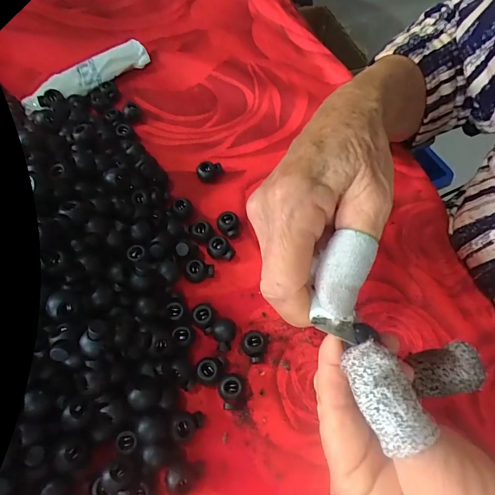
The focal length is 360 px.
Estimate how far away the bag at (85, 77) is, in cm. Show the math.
Edges: (23, 106), (145, 49)
Actual size ≈ 11.8 cm
Apparent size = sqrt((145 - 23)^2 + (106 - 49)^2) = 135 px
Distance from the camera = focal length * actual size / apparent size = 360 * 11.8 / 135 = 31.5 cm
